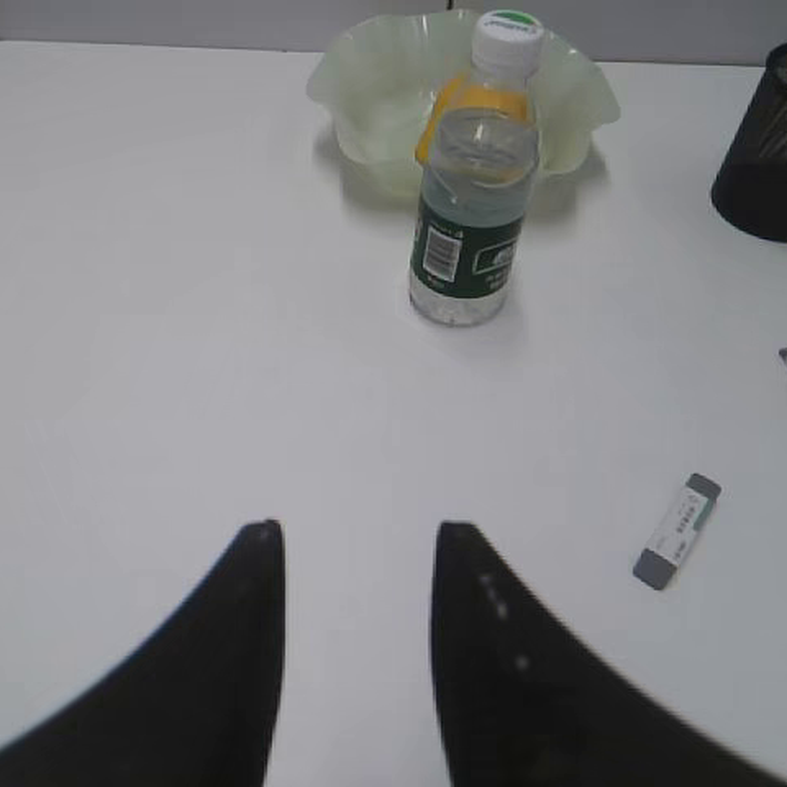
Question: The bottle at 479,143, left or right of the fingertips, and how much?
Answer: Right: 6.4 centimeters.

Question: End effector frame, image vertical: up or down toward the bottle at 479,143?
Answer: Up.

